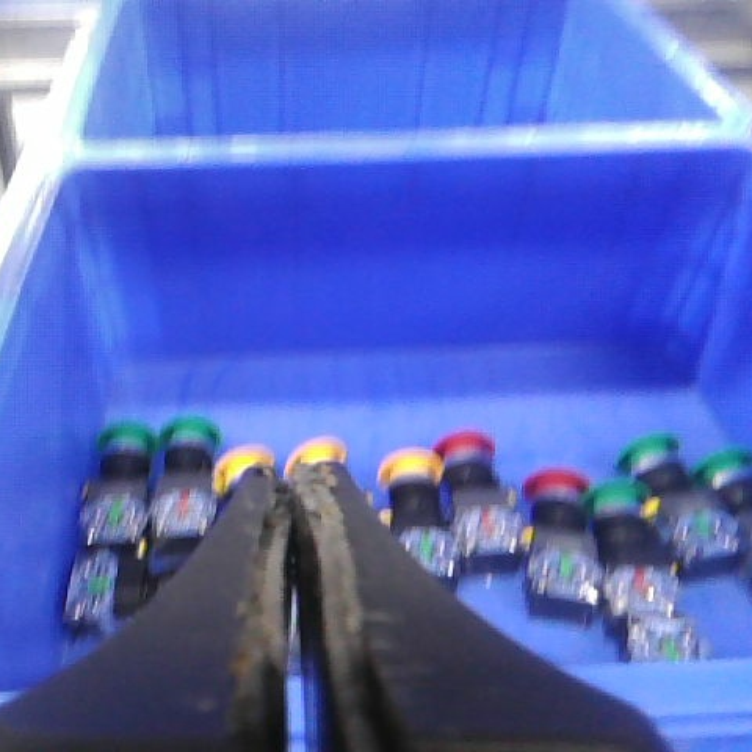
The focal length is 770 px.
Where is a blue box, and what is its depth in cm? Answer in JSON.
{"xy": [206, 71], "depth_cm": 73.7}
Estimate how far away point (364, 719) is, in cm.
6.7
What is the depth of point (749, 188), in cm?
45.6
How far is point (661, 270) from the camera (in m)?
0.511
